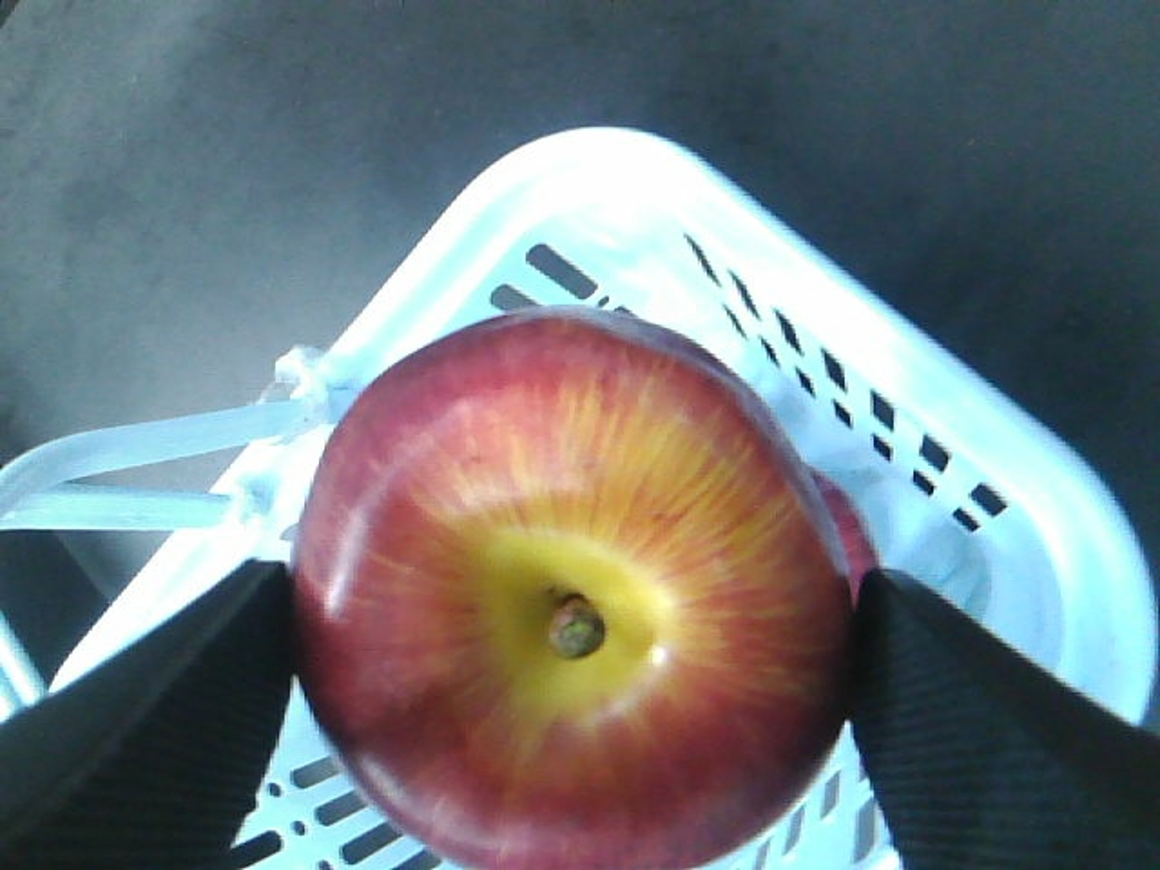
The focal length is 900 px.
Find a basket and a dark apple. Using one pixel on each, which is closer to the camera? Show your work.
Basket: pixel (606, 218), depth: about 24.7 cm
Dark apple: pixel (570, 560), depth: about 11.0 cm
Comparison: 11.0 < 24.7
Closer to the camera: dark apple
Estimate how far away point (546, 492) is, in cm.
10.8
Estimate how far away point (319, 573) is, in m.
0.11
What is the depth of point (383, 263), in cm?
43.9
